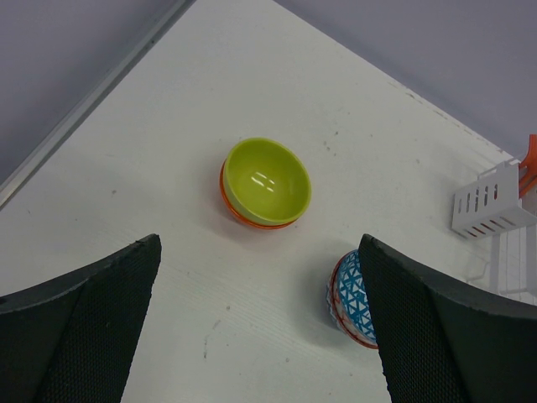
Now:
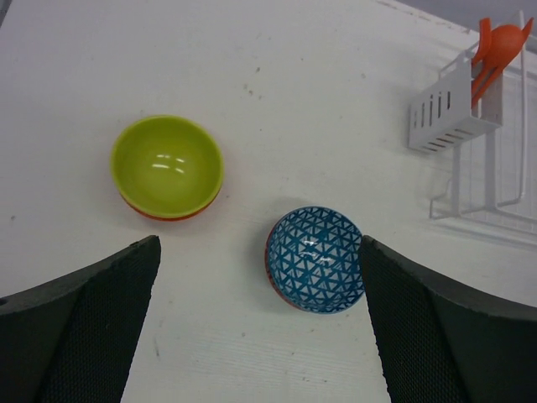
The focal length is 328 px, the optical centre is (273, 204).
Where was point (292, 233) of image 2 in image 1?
[351, 272]
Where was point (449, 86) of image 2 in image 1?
[495, 181]
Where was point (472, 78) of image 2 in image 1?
[519, 177]
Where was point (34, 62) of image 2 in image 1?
[167, 79]
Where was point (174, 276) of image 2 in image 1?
[236, 284]
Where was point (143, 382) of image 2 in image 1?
[184, 381]
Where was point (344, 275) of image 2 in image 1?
hidden
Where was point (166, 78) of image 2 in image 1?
[264, 119]
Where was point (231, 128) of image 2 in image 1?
[308, 172]
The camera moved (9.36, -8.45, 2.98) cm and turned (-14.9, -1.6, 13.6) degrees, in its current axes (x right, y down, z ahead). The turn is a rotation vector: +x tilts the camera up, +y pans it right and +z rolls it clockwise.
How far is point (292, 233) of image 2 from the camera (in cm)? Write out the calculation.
Match in image 1: (351, 272)
Lens distortion: small
Corrected for the turn = (351, 272) rotated by (14.9, 1.6, -13.6) degrees = (363, 166)
Disparity in x = 363 - 292 = 71 px
Pixels from centre = 363 - 273 = 90 px
Depth = (focal length · move right - pixels from centre · move ahead) / disparity = (328 · 9.36 - 90 · 2.98) / 71 = (3070.08 - 268.2) / 71 = 2801.88 / 71 = 39.5 cm
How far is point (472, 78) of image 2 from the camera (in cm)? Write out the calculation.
Match in image 1: (519, 177)
Lens distortion: small
Corrected for the turn = (519, 177) rotated by (14.9, 1.6, -13.6) degrees = (530, 20)
Disparity in x = 530 - 472 = 58 px
Pixels from centre = 530 - 273 = 257 px
Depth = (focal length · move right - pixels from centre · move ahead) / disparity = (328 · 9.36 - 257 · 2.98) / 58 = (3070.08 - 765.86) / 58 = 2304.22 / 58 = 39.7 cm
